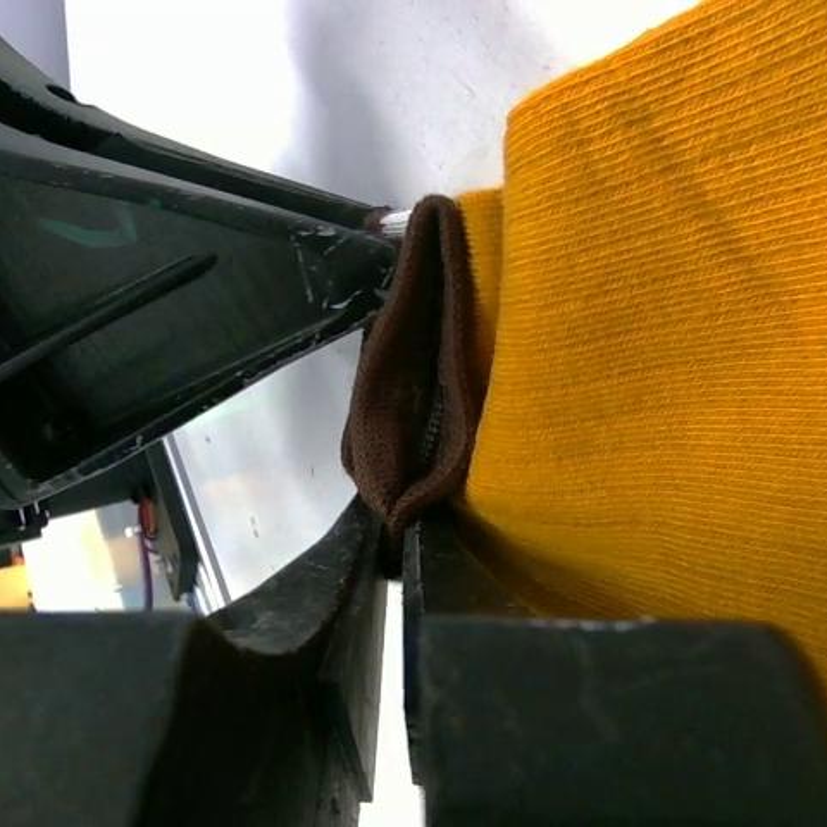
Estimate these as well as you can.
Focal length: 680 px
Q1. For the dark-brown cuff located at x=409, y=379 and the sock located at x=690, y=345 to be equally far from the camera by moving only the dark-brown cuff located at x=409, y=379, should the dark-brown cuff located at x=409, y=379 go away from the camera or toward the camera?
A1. Toward the camera.

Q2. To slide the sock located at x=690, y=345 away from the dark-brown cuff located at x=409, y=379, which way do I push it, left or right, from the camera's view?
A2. Right.

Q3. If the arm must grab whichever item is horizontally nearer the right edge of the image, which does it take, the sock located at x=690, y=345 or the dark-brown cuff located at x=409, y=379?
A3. The sock.

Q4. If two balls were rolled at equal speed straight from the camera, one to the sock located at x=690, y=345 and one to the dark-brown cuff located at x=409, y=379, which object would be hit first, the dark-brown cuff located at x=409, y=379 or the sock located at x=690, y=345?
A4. The sock.

